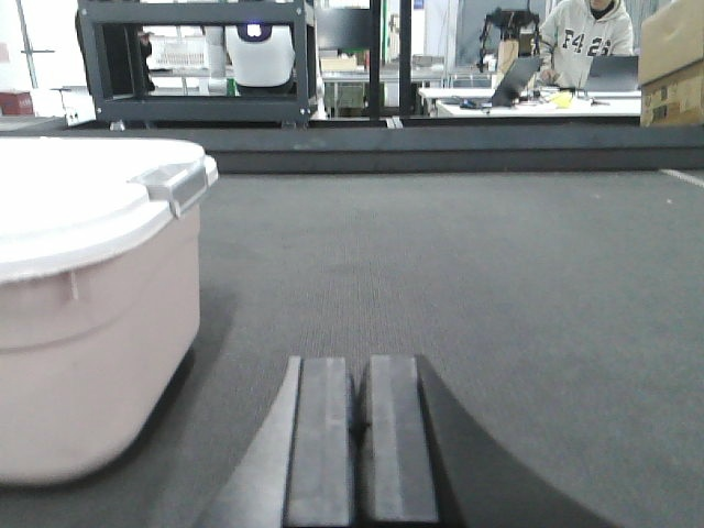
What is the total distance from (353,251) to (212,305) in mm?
194

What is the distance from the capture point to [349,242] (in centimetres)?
66.8

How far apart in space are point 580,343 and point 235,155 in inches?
29.09

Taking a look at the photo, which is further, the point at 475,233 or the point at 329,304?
the point at 475,233

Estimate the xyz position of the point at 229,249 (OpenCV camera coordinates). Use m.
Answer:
(-0.147, 0.004, 0.653)

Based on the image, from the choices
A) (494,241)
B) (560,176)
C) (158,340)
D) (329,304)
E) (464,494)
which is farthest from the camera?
(560,176)

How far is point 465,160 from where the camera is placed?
3.253 feet

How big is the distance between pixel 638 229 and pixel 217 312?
52.0 cm

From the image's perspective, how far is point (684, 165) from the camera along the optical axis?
3.224 feet

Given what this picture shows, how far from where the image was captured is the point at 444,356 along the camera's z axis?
1.363ft

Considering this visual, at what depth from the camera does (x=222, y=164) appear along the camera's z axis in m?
1.016

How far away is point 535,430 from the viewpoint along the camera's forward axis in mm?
333

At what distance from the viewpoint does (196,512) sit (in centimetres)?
27.8

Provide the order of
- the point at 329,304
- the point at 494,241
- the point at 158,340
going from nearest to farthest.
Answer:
1. the point at 158,340
2. the point at 329,304
3. the point at 494,241

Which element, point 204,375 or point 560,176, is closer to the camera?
point 204,375

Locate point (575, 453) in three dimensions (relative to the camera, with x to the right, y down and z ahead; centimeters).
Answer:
(12.8, 11.9, 31.4)

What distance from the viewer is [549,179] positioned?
3.063 feet

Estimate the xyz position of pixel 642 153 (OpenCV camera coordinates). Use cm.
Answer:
(51.7, -16.5, 97.7)

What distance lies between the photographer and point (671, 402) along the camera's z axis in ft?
1.177

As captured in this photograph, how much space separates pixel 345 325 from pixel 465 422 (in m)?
0.377

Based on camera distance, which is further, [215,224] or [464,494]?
[215,224]

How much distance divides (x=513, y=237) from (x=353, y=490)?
62.2 centimetres

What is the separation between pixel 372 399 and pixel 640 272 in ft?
1.787
